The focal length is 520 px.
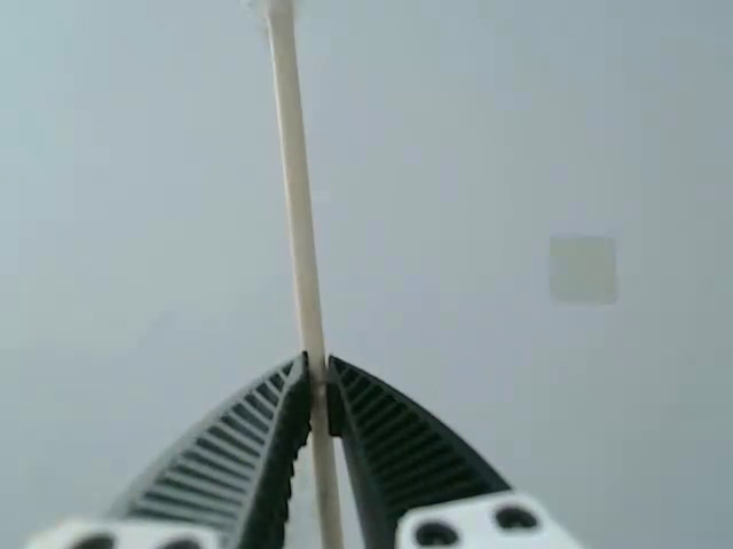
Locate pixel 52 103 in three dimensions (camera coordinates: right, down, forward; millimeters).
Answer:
(-262, -145, 434)

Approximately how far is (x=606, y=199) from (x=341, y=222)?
218mm

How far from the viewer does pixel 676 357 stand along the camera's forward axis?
42.2 centimetres

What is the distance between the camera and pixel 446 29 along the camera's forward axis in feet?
1.434

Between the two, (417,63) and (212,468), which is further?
(417,63)

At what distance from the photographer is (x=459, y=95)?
1.426 feet

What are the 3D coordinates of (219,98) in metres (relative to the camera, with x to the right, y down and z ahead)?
(-0.122, -0.149, 0.436)

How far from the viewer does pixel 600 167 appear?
16.78 inches

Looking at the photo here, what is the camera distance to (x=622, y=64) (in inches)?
16.95

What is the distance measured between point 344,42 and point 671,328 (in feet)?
1.182

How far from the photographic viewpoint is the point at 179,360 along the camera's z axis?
40.8 cm

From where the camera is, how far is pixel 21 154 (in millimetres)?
429

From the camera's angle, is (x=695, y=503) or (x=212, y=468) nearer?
(x=212, y=468)

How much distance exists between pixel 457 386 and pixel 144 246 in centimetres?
27.6

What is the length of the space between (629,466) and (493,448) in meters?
0.109

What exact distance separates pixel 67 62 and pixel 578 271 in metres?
0.462

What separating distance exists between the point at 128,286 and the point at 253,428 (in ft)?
1.188

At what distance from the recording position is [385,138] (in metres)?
0.433

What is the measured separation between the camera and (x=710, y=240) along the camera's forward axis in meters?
0.425

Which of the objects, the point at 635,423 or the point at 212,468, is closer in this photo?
the point at 212,468

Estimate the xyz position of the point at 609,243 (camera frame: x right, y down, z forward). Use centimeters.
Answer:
(20.1, -2.7, 42.5)
